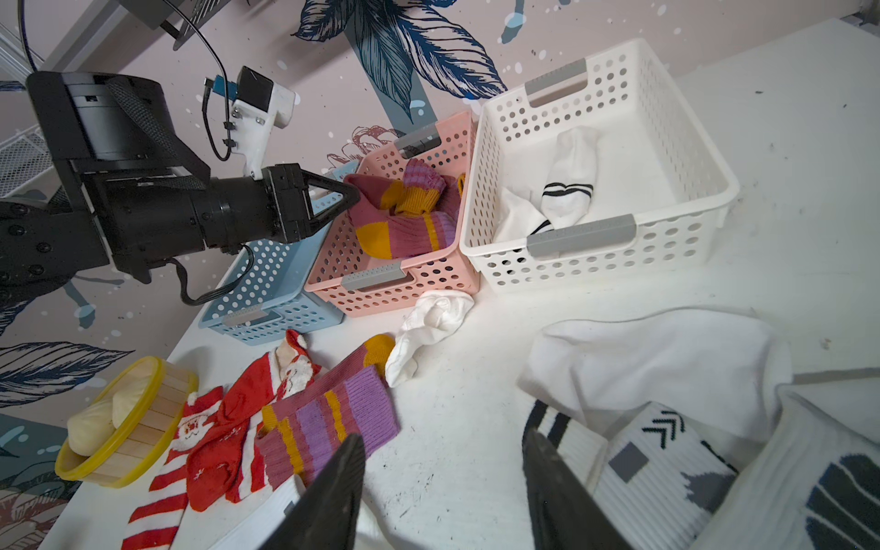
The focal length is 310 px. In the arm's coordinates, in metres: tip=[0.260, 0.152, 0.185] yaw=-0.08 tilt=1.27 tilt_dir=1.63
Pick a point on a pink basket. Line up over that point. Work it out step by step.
Pink basket: at (365, 285)
Where the gripper would land: (551, 532)
Error right in the image ~ -0.144 m
Error up in the image ~ 0.201 m
Image right, in the arm's axes = (cos(yaw), sin(yaw)) = (cos(-0.08), sin(-0.08)) = (0.997, -0.080)
Image up, in the arm's axes = (-sin(yaw), cos(yaw)) = (0.080, 0.997)
Move = error right * image right + error up * image up = -0.144 * (0.997, -0.080) + 0.201 * (0.080, 0.997) = (-0.127, 0.212) m
Target = tip + move = (0.260, 0.152) + (-0.127, 0.212) = (0.133, 0.364) m
Length of the move = sqrt((-0.127)**2 + 0.212**2) = 0.247 m
Lined up before moving (within 0.02 m)? 0.247 >= 0.02, so no
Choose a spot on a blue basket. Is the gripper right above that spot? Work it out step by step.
Blue basket: at (270, 306)
Where the gripper would land: (551, 532)
Error right in the image ~ -0.281 m
Error up in the image ~ 0.210 m
Image right, in the arm's axes = (cos(yaw), sin(yaw)) = (cos(-0.08), sin(-0.08)) = (0.997, -0.080)
Image up, in the arm's axes = (-sin(yaw), cos(yaw)) = (0.080, 0.997)
Move = error right * image right + error up * image up = -0.281 * (0.997, -0.080) + 0.210 * (0.080, 0.997) = (-0.263, 0.232) m
Target = tip + move = (0.260, 0.152) + (-0.263, 0.232) = (-0.003, 0.384) m
Length of the move = sqrt((-0.263)**2 + 0.232**2) = 0.351 m
Lined up (within 0.02 m)? 0.351 >= 0.02, so no
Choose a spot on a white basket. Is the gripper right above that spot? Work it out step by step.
White basket: at (667, 186)
Where the gripper would land: (551, 532)
Error right in the image ~ 0.187 m
Error up in the image ~ 0.265 m
Image right, in the arm's axes = (cos(yaw), sin(yaw)) = (cos(-0.08), sin(-0.08)) = (0.997, -0.080)
Image up, in the arm's axes = (-sin(yaw), cos(yaw)) = (0.080, 0.997)
Move = error right * image right + error up * image up = 0.187 * (0.997, -0.080) + 0.265 * (0.080, 0.997) = (0.208, 0.249) m
Target = tip + move = (0.260, 0.152) + (0.208, 0.249) = (0.468, 0.401) m
Length of the move = sqrt(0.208**2 + 0.249**2) = 0.324 m
Lined up (within 0.02 m)? 0.324 >= 0.02, so no
